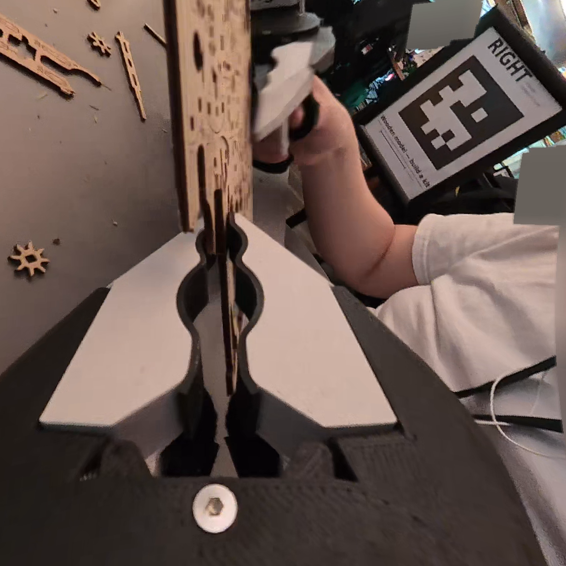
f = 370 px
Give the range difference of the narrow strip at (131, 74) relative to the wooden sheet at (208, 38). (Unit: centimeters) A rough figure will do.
13 centimetres.
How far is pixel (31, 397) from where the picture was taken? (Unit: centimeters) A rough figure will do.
6 centimetres.
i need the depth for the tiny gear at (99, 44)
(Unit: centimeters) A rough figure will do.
22 centimetres.
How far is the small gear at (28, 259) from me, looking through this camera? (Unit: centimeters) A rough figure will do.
14 centimetres.
